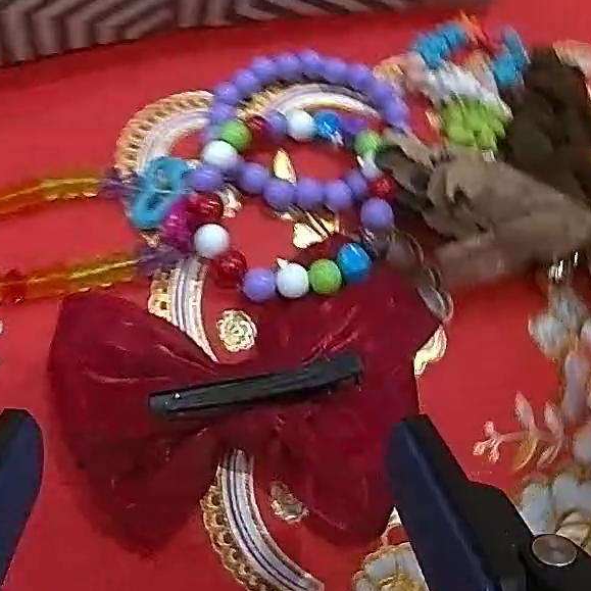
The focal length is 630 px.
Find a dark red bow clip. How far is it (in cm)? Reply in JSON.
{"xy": [149, 451], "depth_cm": 15.0}
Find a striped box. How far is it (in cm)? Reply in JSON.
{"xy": [47, 17], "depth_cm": 19.2}
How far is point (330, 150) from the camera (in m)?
0.205
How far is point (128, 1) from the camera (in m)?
0.196
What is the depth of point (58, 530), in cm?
15.4
